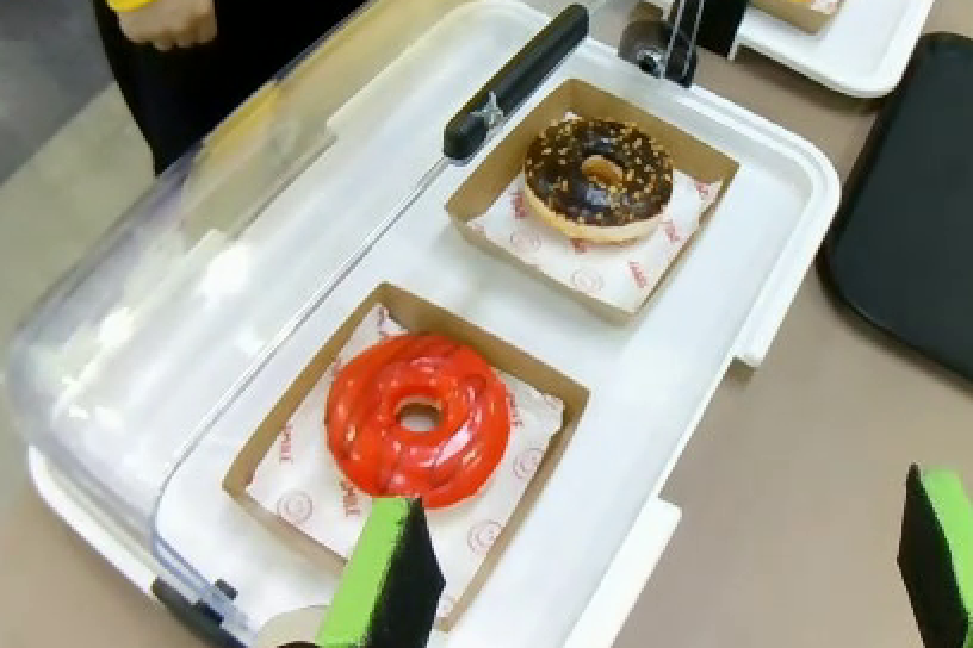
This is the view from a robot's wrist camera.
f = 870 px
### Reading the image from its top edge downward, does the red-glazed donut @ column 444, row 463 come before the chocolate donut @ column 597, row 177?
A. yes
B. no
B

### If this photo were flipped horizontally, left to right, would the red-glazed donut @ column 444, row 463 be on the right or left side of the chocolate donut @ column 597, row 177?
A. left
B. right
B

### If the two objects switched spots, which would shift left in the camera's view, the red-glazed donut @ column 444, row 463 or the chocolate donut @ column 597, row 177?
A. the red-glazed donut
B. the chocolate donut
B

